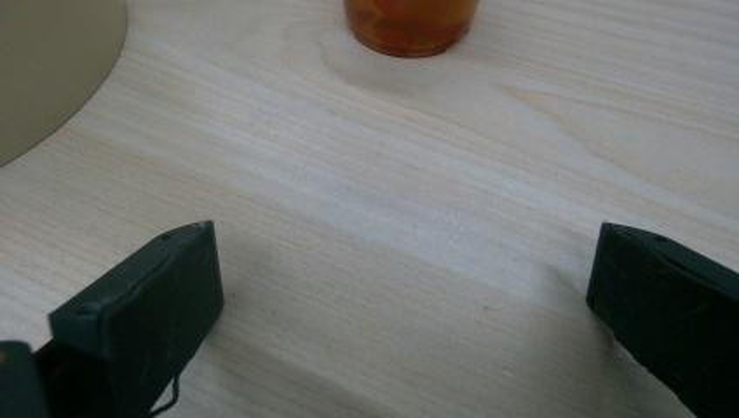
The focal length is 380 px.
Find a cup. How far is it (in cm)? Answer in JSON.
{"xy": [410, 25], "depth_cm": 12.5}
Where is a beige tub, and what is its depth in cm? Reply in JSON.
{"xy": [44, 70], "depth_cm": 11.4}
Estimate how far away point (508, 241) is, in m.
0.104
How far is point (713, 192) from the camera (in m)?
0.111
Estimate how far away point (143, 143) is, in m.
0.119
